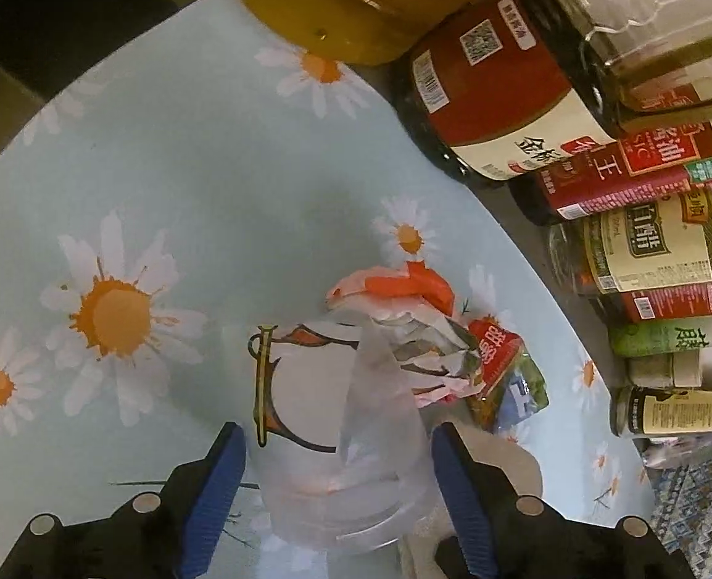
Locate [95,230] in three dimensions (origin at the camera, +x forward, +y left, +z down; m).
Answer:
(0.109, 0.090, -0.023)

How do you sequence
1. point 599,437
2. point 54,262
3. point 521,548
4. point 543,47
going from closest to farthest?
point 521,548, point 54,262, point 543,47, point 599,437

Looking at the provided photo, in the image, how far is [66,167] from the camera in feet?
0.34

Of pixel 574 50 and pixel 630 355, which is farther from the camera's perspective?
pixel 630 355

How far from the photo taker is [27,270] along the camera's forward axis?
0.09m

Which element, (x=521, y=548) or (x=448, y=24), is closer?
(x=521, y=548)

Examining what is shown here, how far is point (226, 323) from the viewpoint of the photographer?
0.13 m

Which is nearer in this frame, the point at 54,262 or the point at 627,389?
the point at 54,262

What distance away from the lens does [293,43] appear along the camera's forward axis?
16.6 cm

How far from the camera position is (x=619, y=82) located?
0.12 meters

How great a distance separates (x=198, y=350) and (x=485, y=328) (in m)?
0.14

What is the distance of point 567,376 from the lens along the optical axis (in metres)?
0.26

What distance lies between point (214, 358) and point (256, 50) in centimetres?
14.4

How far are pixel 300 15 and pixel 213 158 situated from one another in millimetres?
93

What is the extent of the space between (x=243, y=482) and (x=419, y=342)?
82mm

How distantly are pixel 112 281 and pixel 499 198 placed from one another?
223 millimetres

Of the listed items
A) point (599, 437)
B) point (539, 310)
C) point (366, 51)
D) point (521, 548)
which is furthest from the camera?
point (599, 437)

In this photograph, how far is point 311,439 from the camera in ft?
0.33

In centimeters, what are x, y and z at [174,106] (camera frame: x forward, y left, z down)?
(13.0, 7.2, -7.7)

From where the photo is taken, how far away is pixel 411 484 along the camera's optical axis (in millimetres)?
106

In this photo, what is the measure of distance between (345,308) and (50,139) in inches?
5.17

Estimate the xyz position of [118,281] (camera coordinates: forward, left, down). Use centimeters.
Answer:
(11.2, 8.1, -0.5)

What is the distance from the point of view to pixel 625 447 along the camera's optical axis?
13.15 inches
